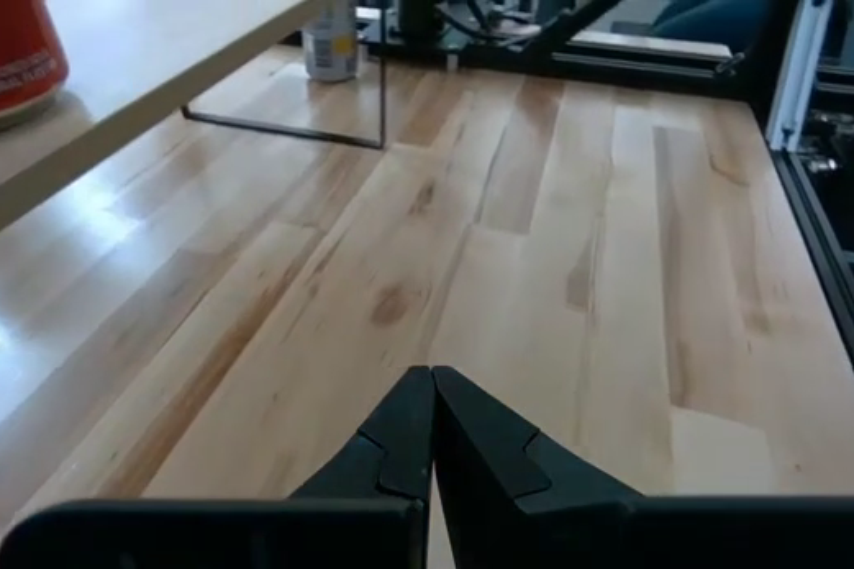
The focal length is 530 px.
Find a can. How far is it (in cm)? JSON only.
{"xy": [328, 43], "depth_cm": 54.7}
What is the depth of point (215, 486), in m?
0.232
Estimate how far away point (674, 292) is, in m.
0.328
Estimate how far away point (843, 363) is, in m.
0.288
